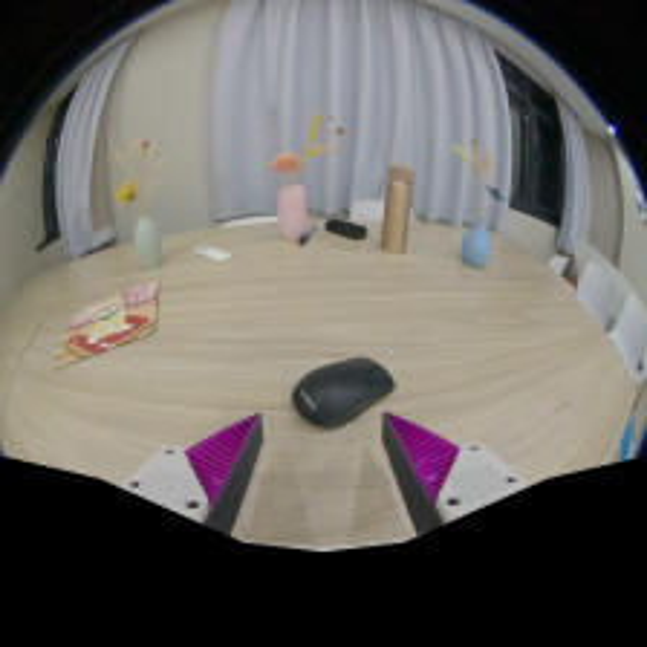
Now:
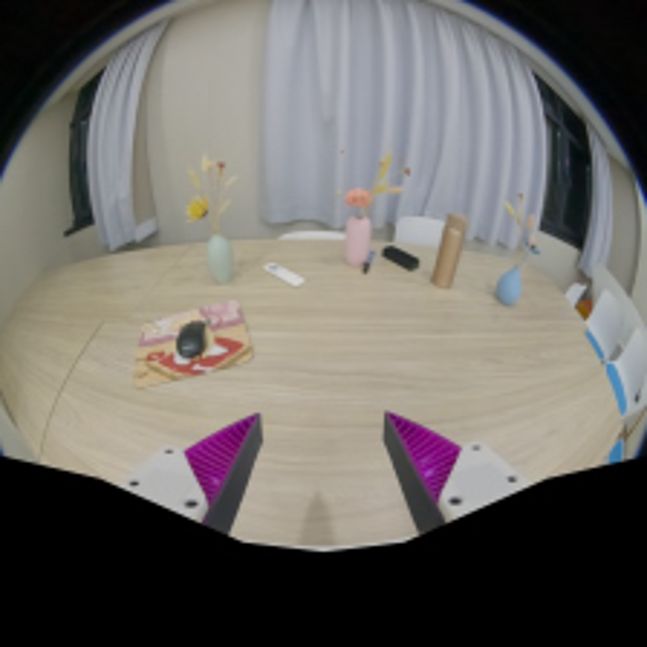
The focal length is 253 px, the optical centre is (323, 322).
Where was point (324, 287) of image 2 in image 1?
[252, 260]
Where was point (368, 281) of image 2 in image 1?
[303, 251]
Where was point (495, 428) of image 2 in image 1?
[478, 405]
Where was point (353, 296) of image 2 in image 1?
[283, 264]
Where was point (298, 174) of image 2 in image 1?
[246, 167]
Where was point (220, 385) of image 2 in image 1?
[116, 361]
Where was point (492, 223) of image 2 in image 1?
[457, 202]
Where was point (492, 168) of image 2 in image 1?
[452, 146]
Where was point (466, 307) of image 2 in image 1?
[424, 269]
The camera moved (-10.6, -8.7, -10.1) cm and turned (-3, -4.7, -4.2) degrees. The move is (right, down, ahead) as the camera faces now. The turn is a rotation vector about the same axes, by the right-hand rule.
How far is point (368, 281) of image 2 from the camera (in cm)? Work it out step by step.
Same point in image 1: (303, 251)
Lens distortion: small
Without the rotation = (303, 251) rotated by (3, 4.7, 4.2) degrees = (329, 236)
Shift in y = 236 - 281 = -45 px
Pixels from centre = 236 - 322 = -86 px
Depth = (focal length * move down - pixels from centre * move ahead) / shift = (253 * (-8.7) - (-86) * (-10.1)) / (-45) = (-2201.1 - 868.6) / (-45) = -3069.7 / (-45) = 68.2 cm
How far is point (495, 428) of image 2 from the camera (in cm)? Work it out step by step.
Same point in image 1: (478, 405)
Lens distortion: too large to triangulate
Estimated depth: about 33.1 cm
